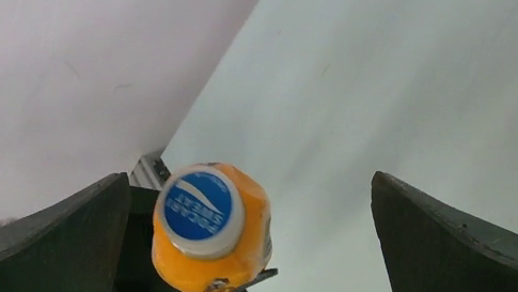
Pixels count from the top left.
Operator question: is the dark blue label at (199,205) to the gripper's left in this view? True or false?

true

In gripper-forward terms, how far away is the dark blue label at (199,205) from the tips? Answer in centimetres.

1.1 centimetres

